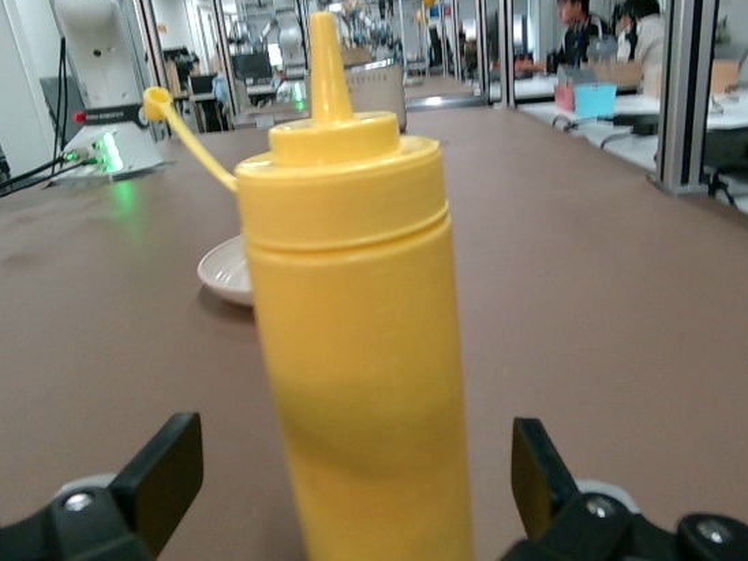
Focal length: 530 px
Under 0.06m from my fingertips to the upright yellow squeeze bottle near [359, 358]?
yes

